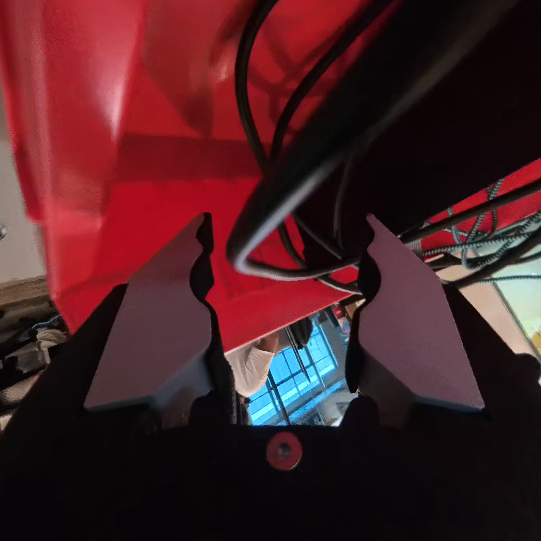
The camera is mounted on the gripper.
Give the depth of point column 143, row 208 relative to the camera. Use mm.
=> 157 mm
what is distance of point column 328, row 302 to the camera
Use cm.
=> 21.2 cm
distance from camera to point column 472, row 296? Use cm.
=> 368.3 cm
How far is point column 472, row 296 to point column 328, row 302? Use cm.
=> 427.8 cm
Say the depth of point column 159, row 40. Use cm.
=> 9.4 cm
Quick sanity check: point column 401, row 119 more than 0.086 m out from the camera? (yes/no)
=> yes
